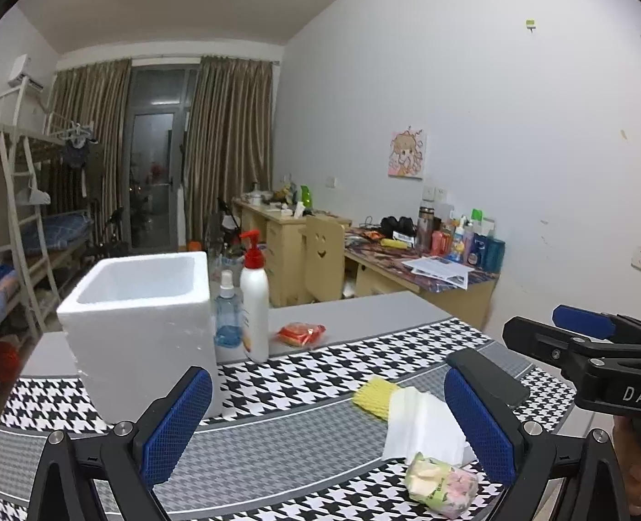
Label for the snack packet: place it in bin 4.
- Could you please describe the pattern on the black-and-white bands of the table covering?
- A houndstooth check
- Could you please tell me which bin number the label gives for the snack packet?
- The label says it should go in bin 4.
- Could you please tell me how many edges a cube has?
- Twelve edges
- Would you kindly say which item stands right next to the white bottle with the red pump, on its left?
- The clear blue bottle
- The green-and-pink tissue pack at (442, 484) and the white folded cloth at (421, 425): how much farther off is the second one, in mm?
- 94 millimetres
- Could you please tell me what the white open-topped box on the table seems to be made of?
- It seems to be made of white foam.
